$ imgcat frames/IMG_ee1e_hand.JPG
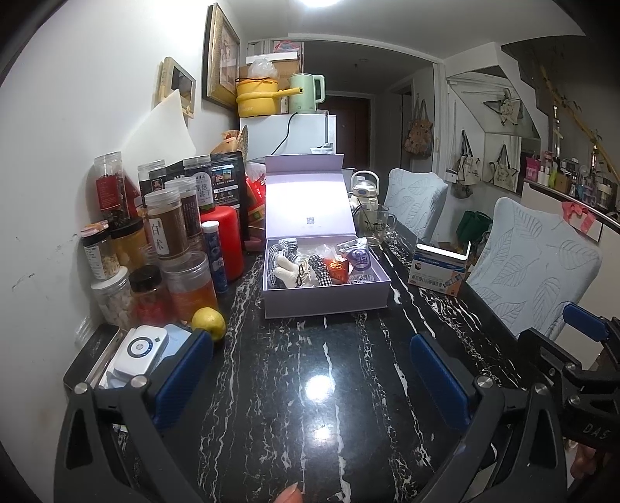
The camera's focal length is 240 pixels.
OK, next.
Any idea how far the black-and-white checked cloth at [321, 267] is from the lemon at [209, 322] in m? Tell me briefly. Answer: Somewhere around 0.239 metres.
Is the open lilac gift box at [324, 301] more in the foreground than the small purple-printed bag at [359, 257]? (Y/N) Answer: Y
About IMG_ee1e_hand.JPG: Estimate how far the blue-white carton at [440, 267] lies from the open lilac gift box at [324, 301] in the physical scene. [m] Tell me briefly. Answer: Roughly 0.252 metres.
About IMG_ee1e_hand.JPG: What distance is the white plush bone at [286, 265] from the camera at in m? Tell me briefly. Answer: Its depth is about 0.445 metres.
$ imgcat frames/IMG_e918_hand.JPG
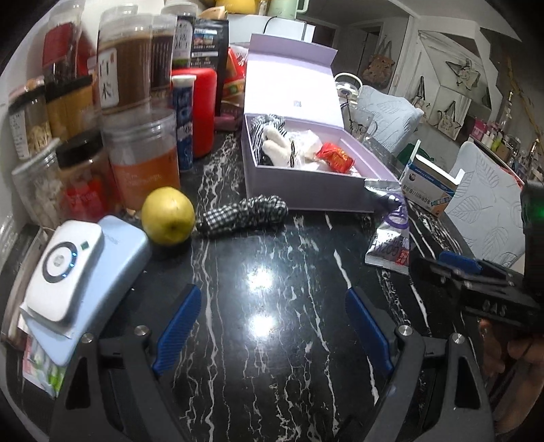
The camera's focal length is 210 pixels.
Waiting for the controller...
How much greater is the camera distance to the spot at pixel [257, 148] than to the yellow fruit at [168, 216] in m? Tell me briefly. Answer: The spot at pixel [257, 148] sits 0.119 metres further back.
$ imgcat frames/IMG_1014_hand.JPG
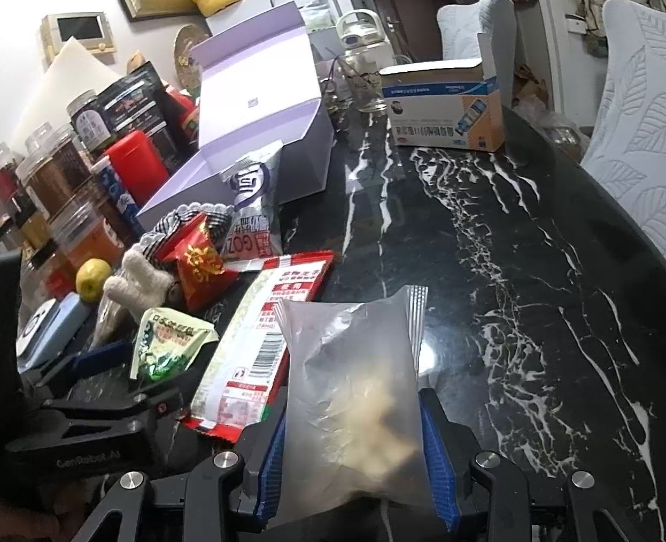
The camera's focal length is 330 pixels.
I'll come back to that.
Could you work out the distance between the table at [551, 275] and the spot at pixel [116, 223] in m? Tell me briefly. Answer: That's roughly 0.539 metres.
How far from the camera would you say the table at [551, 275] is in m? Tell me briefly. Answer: Around 0.151 metres.
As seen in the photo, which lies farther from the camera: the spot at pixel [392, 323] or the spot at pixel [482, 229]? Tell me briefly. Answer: I'd go with the spot at pixel [482, 229].
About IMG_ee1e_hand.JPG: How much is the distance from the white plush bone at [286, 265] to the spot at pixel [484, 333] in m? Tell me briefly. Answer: Roughly 0.400 metres.
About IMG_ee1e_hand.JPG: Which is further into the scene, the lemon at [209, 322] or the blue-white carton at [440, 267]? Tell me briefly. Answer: The blue-white carton lies farther out.
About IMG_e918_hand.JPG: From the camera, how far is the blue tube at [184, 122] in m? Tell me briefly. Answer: I'd estimate 0.238 metres.
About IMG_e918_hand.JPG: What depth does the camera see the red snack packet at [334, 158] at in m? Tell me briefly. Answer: Roughly 0.329 metres.
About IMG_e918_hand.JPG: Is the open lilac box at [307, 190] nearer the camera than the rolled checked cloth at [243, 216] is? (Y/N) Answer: N
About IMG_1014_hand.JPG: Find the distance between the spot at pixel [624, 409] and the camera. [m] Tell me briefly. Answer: About 0.086 metres from the camera.
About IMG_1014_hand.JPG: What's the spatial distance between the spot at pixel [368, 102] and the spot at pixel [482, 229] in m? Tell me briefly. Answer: Estimated: 0.407 metres.
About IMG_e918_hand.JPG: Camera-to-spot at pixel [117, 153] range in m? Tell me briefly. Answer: That's 0.155 metres.
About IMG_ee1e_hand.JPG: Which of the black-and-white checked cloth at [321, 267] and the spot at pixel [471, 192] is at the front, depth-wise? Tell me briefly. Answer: The closer one is the black-and-white checked cloth at [321, 267].
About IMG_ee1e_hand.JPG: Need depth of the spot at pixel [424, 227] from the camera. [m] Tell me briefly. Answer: About 0.749 metres.
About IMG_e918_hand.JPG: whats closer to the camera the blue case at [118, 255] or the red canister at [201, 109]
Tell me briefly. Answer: The blue case, by the look of it.
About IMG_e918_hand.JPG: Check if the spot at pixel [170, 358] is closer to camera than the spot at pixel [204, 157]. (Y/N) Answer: Y
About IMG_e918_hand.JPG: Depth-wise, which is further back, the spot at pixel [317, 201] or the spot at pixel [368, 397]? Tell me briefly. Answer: The more distant is the spot at pixel [317, 201].
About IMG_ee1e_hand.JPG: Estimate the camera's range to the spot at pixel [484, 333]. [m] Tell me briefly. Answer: About 0.331 metres.
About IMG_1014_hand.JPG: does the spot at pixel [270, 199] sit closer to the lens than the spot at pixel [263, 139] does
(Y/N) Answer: Y
